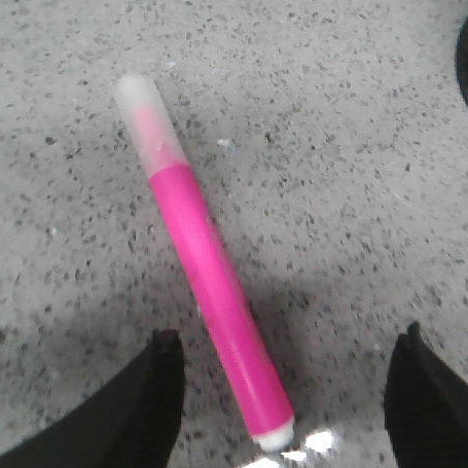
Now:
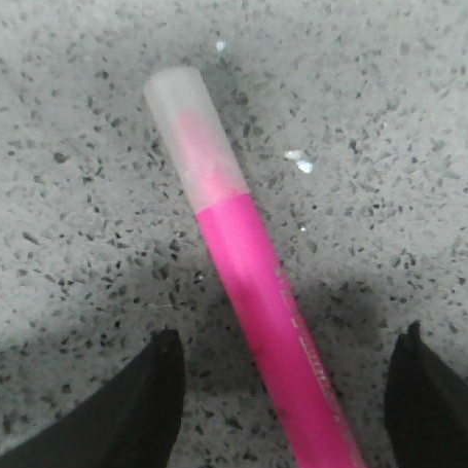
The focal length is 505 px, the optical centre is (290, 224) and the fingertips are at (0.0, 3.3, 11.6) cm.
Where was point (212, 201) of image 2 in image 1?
[160, 167]
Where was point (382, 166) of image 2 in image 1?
[290, 151]
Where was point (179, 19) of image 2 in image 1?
[140, 45]
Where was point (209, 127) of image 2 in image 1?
[159, 117]
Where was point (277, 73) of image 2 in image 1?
[211, 84]
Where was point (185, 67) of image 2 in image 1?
[144, 76]
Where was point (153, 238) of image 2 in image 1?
[117, 199]
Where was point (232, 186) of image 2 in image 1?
[175, 158]
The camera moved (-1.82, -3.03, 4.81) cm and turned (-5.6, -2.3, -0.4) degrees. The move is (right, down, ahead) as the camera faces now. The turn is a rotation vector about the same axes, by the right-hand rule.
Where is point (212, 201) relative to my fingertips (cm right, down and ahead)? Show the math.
Match in image 1: (160, 167)
Lens distortion: small
Without the rotation = (160, 167) rotated by (5.6, 2.3, 0.4) degrees = (180, 116)
Shift in y = 116 - 201 = -85 px
Pixels from centre = 116 - 224 = -108 px
Depth = (focal length × move down - pixels from centre × move ahead) / shift = (505 × (-3.03) - (-108) × 4.81) / (-85) = (-1530.15 - (-519.48)) / (-85) = -1010.67 / (-85) = 11.9 cm
Right of the camera = (x - centre x) × depth / focal length = (212 - 290) × 11.9 / 505 = -1.8 cm
Down from the camera = (y - centre y) × depth / focal length = (201 - 224) × 11.9 / 505 = -0.5 cm
Offset = (right, down, depth) - fingertips = (-1.8, -0.5, 11.9) - (0.0, 3.3, 11.6) = (-1.8, -3.8, 0.3) cm
If I closed now, would that point be between the fingertips? no
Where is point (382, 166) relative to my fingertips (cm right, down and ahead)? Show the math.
Match in image 1: (290, 151)
Lens distortion: small
Without the rotation = (290, 151) rotated by (5.6, 2.3, 0.4) degrees = (311, 100)
Shift in x = 311 - 382 = -71 px
Pixels from centre = 311 - 290 = 21 px
Depth = (focal length × move right - pixels from centre × move ahead) / shift = (505 × (-1.82) - 21 × 4.81) / (-71) = (-919.1 - 101.01) / (-71) = -1020.11 / (-71) = 14.4 cm
Right of the camera = (x - centre x) × depth / focal length = (382 - 290) × 14.4 / 505 = 2.6 cm
Down from the camera = (y - centre y) × depth / focal length = (166 - 224) × 14.4 / 505 = -1.7 cm
Offset = (right, down, depth) - fingertips = (2.6, -1.7, 14.4) - (0.0, 3.3, 11.6) = (2.6, -5.0, 2.8) cm
If I closed now, would that point be between the fingertips? no
